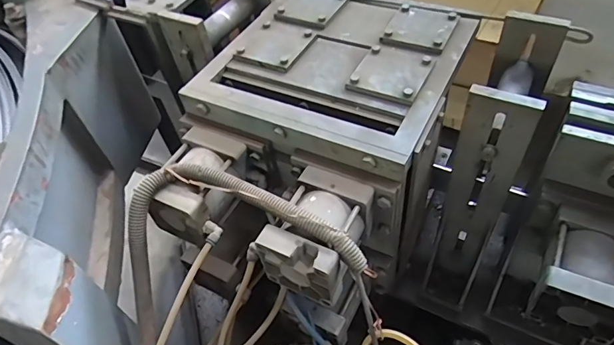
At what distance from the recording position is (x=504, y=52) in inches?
32.53

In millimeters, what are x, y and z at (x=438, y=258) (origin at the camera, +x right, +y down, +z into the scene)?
(329, 213, 1061)

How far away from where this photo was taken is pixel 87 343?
73.7cm

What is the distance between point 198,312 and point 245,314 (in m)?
0.303

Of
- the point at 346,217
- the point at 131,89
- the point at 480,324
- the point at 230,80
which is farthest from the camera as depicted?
the point at 131,89

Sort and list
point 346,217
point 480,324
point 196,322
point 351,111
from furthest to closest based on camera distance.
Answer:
point 196,322
point 480,324
point 351,111
point 346,217

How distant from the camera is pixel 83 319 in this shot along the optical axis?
72.6 centimetres

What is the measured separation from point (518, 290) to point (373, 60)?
63.5cm

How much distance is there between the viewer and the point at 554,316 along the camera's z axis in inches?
28.28

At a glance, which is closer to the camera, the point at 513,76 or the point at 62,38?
the point at 513,76

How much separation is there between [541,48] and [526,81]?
0.231ft

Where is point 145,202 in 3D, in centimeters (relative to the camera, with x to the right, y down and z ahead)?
(-27.5, 5.1, 74.5)

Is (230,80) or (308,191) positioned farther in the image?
(230,80)

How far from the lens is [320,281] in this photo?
68.8 cm

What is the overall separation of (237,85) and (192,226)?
29.3 centimetres

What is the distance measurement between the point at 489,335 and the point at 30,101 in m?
1.072

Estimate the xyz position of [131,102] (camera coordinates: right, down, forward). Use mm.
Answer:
(-459, -184, 1143)

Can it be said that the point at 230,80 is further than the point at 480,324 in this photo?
No

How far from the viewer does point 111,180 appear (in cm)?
107.6

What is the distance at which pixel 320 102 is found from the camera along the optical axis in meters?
0.817

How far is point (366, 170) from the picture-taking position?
75.3 centimetres

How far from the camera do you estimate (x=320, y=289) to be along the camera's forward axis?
708mm

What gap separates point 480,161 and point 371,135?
21.5cm
